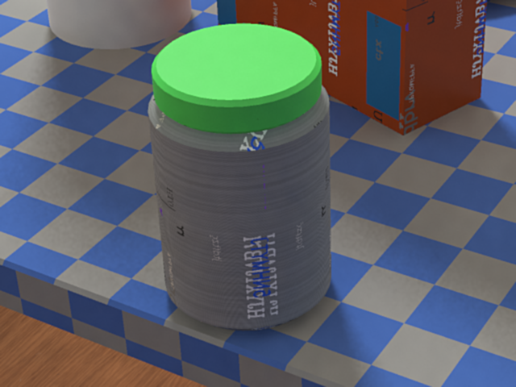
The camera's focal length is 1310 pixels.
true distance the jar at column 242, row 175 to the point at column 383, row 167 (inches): 6.6
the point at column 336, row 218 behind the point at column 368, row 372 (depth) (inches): 3.6
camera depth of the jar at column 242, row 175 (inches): 19.9
